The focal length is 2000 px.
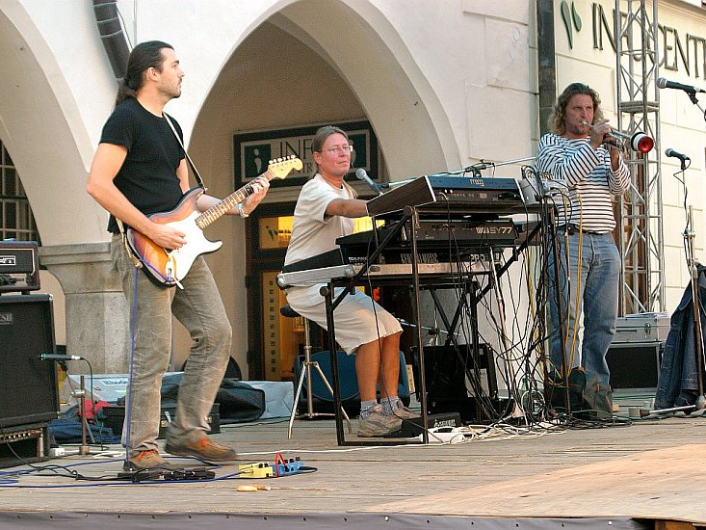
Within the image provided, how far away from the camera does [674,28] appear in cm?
1969

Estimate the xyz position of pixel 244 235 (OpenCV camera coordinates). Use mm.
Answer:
(-1064, -287, 19565)

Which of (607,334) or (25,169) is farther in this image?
(25,169)

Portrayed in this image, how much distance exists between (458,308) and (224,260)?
989 cm

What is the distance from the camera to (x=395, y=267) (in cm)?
883

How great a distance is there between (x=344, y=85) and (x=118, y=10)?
22.2 ft

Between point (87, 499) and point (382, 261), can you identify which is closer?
point (87, 499)

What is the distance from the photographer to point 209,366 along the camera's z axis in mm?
7425

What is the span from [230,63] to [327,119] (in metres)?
1.04

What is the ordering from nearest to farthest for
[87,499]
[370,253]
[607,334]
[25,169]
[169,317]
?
[87,499]
[169,317]
[370,253]
[607,334]
[25,169]

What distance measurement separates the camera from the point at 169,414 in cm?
983

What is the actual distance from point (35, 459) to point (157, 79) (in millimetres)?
1819

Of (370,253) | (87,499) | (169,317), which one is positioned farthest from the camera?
(370,253)

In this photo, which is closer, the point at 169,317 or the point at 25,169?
the point at 169,317

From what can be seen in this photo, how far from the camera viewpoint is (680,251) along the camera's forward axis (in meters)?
19.9

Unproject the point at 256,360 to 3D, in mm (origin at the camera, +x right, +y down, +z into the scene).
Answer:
(-933, 928, 19383)

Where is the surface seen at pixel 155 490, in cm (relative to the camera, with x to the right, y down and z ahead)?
(-62, 70, 625)

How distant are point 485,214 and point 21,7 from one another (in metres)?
3.48

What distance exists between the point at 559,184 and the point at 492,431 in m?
1.33

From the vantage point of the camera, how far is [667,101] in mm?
19534

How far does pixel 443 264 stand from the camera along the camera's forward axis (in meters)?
9.25

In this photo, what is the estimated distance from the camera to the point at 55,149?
11.8 metres

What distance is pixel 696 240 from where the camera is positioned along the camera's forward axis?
20321 mm
